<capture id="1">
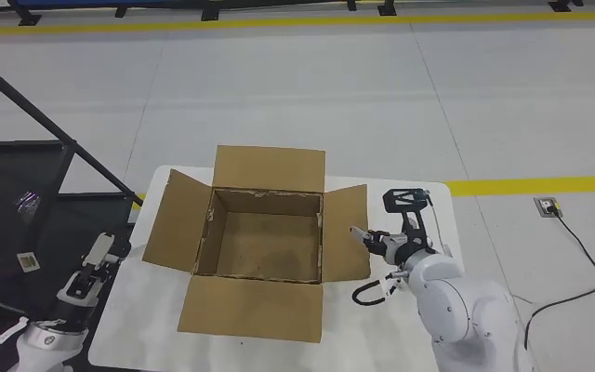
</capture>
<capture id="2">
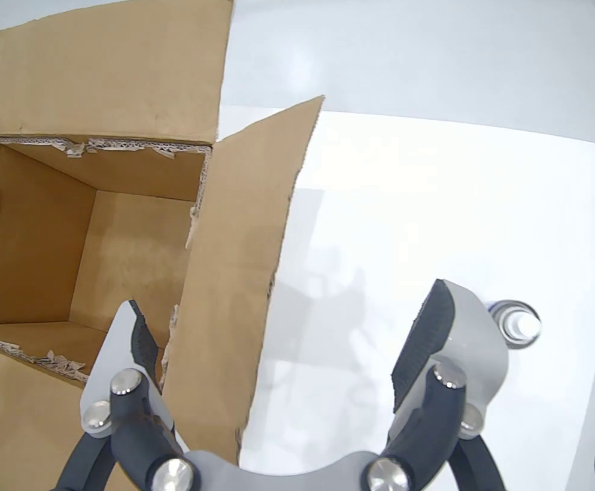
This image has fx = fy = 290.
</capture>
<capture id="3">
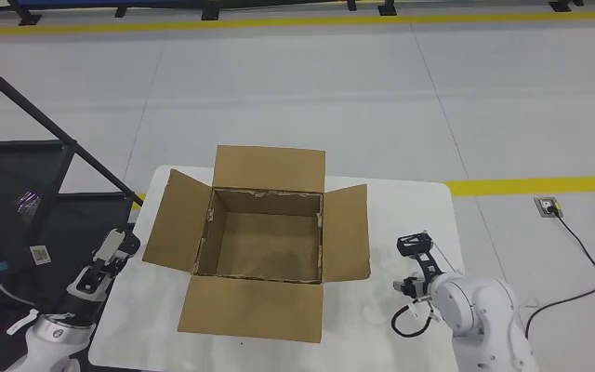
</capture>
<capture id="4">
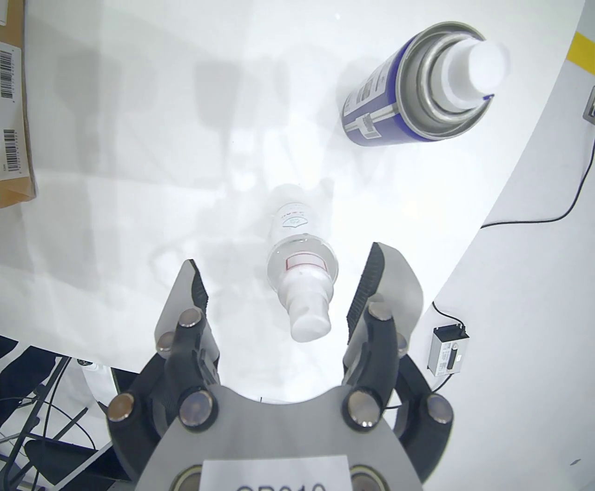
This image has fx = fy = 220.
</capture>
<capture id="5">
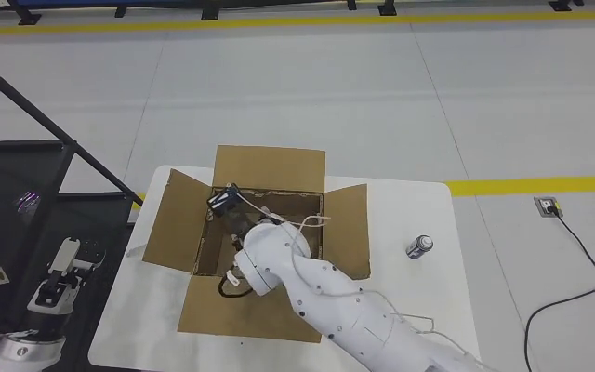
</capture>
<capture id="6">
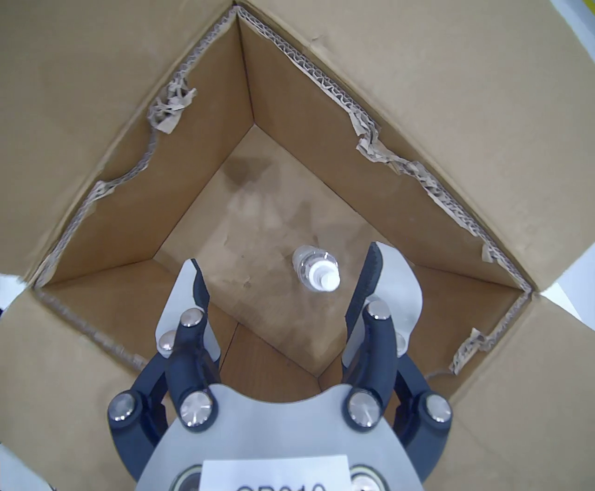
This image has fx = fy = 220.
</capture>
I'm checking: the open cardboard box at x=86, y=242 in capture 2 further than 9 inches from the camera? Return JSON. {"estimate": true}
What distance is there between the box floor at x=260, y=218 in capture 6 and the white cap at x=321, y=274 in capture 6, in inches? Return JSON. {"estimate_in": 5.7}
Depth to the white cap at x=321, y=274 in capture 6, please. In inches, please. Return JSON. {"estimate_in": 7.3}
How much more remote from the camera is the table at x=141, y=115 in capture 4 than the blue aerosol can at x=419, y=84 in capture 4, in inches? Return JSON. {"estimate_in": 3.5}
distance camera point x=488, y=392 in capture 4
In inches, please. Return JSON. {"estimate_in": 45.9}
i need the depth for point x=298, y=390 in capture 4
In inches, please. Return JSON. {"estimate_in": 11.5}
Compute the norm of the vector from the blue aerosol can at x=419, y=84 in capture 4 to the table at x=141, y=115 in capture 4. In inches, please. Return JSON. {"estimate_in": 7.6}
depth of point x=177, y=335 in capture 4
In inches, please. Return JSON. {"estimate_in": 3.1}
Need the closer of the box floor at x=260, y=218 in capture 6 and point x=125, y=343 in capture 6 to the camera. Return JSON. {"estimate": "point x=125, y=343 in capture 6"}
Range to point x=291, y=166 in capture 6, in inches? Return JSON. {"estimate_in": 11.6}
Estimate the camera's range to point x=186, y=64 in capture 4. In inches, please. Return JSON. {"estimate_in": 6.2}
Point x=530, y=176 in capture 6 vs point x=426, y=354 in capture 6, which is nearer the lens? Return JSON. {"estimate": "point x=530, y=176 in capture 6"}
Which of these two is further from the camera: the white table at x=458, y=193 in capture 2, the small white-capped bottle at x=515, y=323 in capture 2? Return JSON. {"estimate": "white table"}
